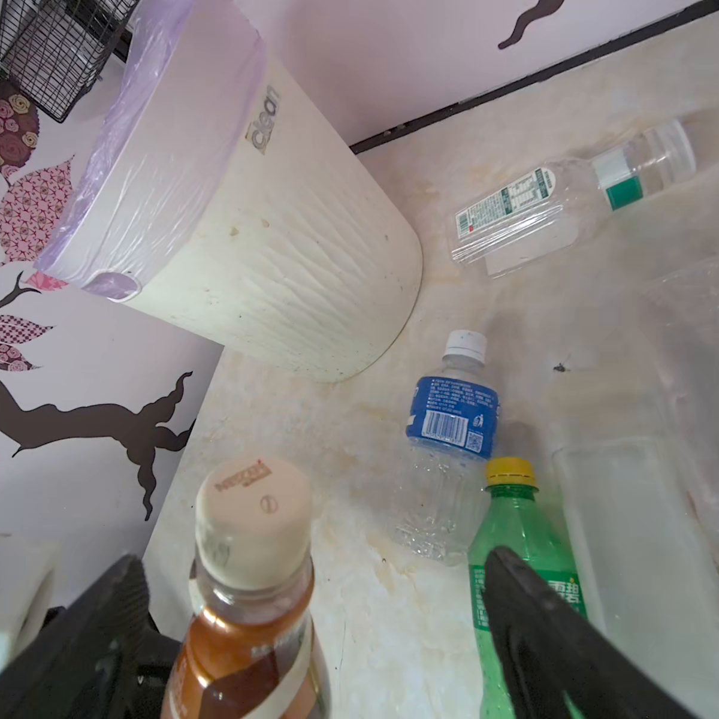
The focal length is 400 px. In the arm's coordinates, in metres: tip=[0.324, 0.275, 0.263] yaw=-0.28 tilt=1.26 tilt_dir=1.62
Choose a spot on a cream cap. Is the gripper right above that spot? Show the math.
Cream cap: at (253, 516)
Spot straight below the gripper: (609, 629)
Gap right in the picture ~ -0.021 m
Gap up in the picture ~ 0.016 m
Picture right, in the arm's axes = (cos(yaw), sin(yaw)) = (cos(-0.28), sin(-0.28)) = (0.961, -0.276)
Picture up, in the arm's axes = (-sin(yaw), cos(yaw)) = (0.276, 0.961)
Move = gap right * picture right + gap up * picture up = -0.021 * (0.961, -0.276) + 0.016 * (0.276, 0.961) = (-0.016, 0.021) m
Target = tip + move = (0.324, 0.275) + (-0.016, 0.021) = (0.308, 0.296) m
Distance to move = sqrt((-0.016)**2 + 0.021**2) = 0.026 m
Lined up (within 0.02 m)? 0.026 >= 0.02, so no
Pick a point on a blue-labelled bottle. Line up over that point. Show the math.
Blue-labelled bottle: at (448, 423)
Spot straight below the gripper: (609, 629)
Gap right in the picture ~ -0.040 m
Gap up in the picture ~ 0.114 m
Picture right, in the arm's axes = (cos(yaw), sin(yaw)) = (cos(-0.28), sin(-0.28)) = (0.961, -0.276)
Picture up, in the arm's axes = (-sin(yaw), cos(yaw)) = (0.276, 0.961)
Move = gap right * picture right + gap up * picture up = -0.040 * (0.961, -0.276) + 0.114 * (0.276, 0.961) = (-0.007, 0.121) m
Target = tip + move = (0.324, 0.275) + (-0.007, 0.121) = (0.317, 0.396) m
Distance to move = sqrt((-0.007)**2 + 0.121**2) = 0.121 m
Lined up before moving (within 0.02 m)? 0.121 >= 0.02, so no
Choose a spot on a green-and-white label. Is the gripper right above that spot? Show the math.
Green-and-white label: at (511, 202)
Spot straight below the gripper: (609, 629)
Gap right in the picture ~ 0.055 m, ignoring height (the point only appears left of the landing spot because of the viewpoint)
Gap up in the picture ~ 0.259 m
Picture right, in the arm's axes = (cos(yaw), sin(yaw)) = (cos(-0.28), sin(-0.28)) = (0.961, -0.276)
Picture up, in the arm's axes = (-sin(yaw), cos(yaw)) = (0.276, 0.961)
Move = gap right * picture right + gap up * picture up = 0.055 * (0.961, -0.276) + 0.259 * (0.276, 0.961) = (0.124, 0.234) m
Target = tip + move = (0.324, 0.275) + (0.124, 0.234) = (0.448, 0.509) m
Distance to move = sqrt(0.124**2 + 0.234**2) = 0.265 m
Lined up (within 0.02 m)? 0.265 >= 0.02, so no
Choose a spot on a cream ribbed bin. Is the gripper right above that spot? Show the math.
Cream ribbed bin: at (271, 268)
Spot straight below the gripper: (609, 629)
Gap right in the picture ~ -0.103 m
Gap up in the picture ~ 0.223 m
Picture right, in the arm's axes = (cos(yaw), sin(yaw)) = (cos(-0.28), sin(-0.28)) = (0.961, -0.276)
Picture up, in the arm's axes = (-sin(yaw), cos(yaw)) = (0.276, 0.961)
Move = gap right * picture right + gap up * picture up = -0.103 * (0.961, -0.276) + 0.223 * (0.276, 0.961) = (-0.037, 0.243) m
Target = tip + move = (0.324, 0.275) + (-0.037, 0.243) = (0.287, 0.518) m
Distance to move = sqrt((-0.037)**2 + 0.243**2) = 0.246 m
Lined up (within 0.02 m)? 0.246 >= 0.02, so no
